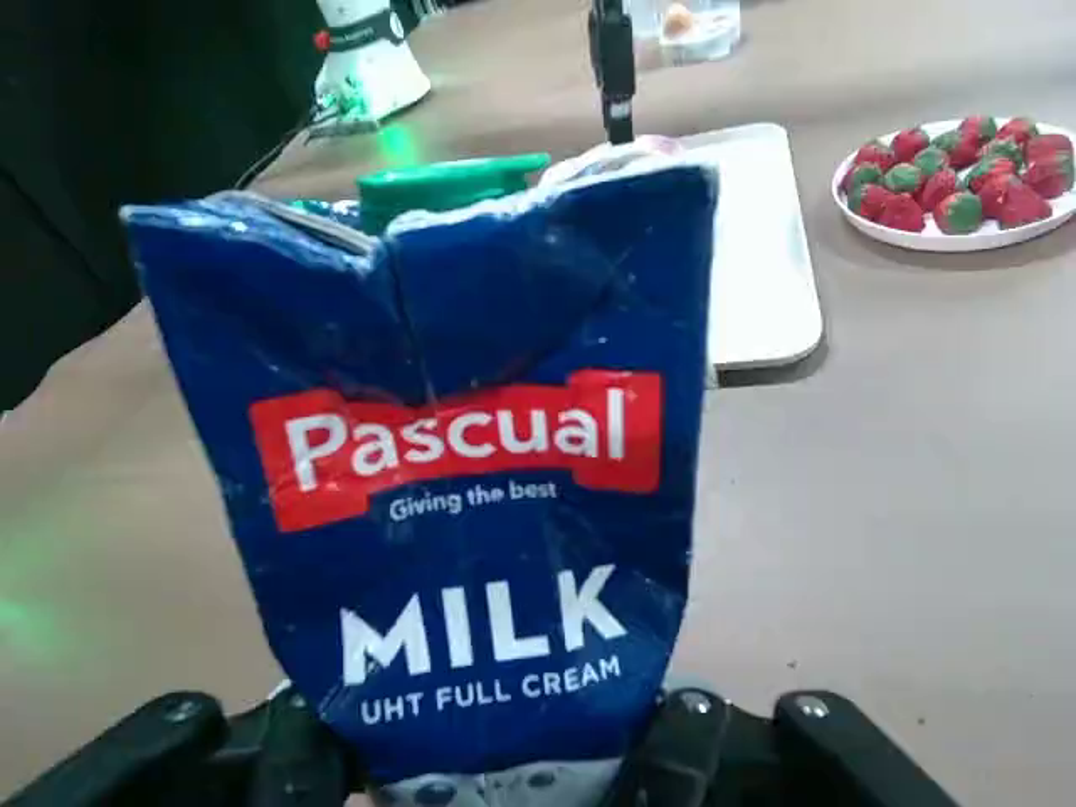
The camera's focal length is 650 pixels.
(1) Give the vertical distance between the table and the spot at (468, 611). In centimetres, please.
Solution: about 25.4 centimeters
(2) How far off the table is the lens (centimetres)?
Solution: about 33.4 centimeters
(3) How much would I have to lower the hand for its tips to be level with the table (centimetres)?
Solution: about 19.4 centimeters
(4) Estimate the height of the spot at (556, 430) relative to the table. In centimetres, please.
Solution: about 27.5 centimeters
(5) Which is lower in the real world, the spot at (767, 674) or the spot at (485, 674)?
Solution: the spot at (767, 674)
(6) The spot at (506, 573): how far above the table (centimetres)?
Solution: about 25.8 centimeters
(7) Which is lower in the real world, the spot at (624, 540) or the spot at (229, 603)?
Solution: the spot at (229, 603)
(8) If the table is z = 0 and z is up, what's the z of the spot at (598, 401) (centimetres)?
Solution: about 27.7 centimeters
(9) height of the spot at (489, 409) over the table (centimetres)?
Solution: about 28.0 centimeters
